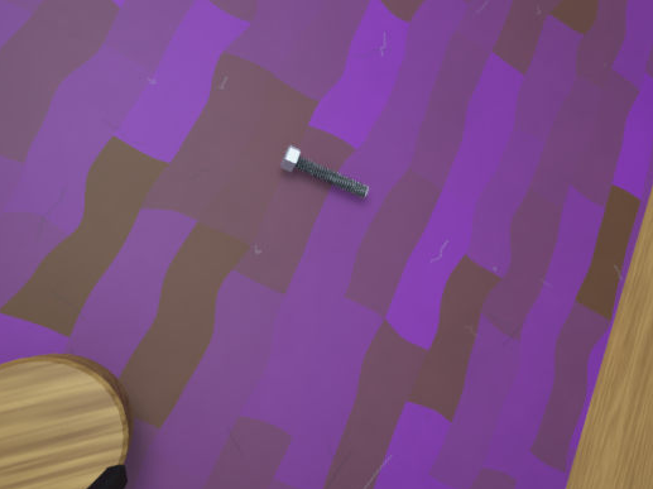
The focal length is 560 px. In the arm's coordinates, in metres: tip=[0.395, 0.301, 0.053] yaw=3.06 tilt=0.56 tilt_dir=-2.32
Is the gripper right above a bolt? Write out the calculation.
Bolt: pixel (321, 172)
Where the gripper would land: (275, 397)
Offset right in the picture ≈ 0.019 m
Offset up in the picture ≈ 0.091 m
Picture right, in the arm's axes = (cos(yaw), sin(yaw)) = (cos(3.06), sin(3.06)) = (-0.997, 0.082)
Picture up, in the arm's axes = (-sin(yaw), cos(yaw)) = (-0.082, -0.997)
Move = offset right · picture right + offset up · picture up = 0.019 · (-0.997, 0.082) + 0.091 · (-0.082, -0.997) = (-0.026, -0.089) m
Target = tip + move = (0.395, 0.301) + (-0.026, -0.089) = (0.369, 0.212) m
Length of the move = √((-0.026)² + (-0.089)²) = 0.093 m
Lined up (within 0.02 m)? 0.093 ≥ 0.02, so no
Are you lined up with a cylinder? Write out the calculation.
Cylinder: pixel (41, 440)
Where the gripper would land: (275, 397)
Offset right in the picture ≈ -0.077 m
Offset up in the picture ≈ -0.005 m
Picture right, in the arm's axes = (cos(yaw), sin(yaw)) = (cos(3.06), sin(3.06)) = (-0.997, 0.082)
Picture up, in the arm's axes = (-sin(yaw), cos(yaw)) = (-0.082, -0.997)
Move = offset right · picture right + offset up · picture up = -0.077 · (-0.997, 0.082) + (-0.005) · (-0.082, -0.997) = (0.077, -0.001) m
Target = tip + move = (0.395, 0.301) + (0.077, -0.001) = (0.472, 0.300) m
Length of the move = √(0.077² + (-0.001)²) = 0.077 m
Lined up (within 0.02 m)? 0.077 ≥ 0.02, so no
